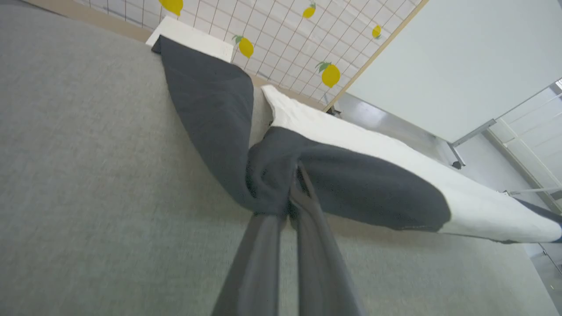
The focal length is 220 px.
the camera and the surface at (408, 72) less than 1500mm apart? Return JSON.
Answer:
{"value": true}
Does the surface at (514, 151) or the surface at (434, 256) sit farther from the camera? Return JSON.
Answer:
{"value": "surface at (514, 151)"}
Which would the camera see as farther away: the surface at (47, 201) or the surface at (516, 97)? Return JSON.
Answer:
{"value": "surface at (516, 97)"}
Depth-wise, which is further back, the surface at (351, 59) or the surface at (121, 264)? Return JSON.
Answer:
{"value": "surface at (351, 59)"}
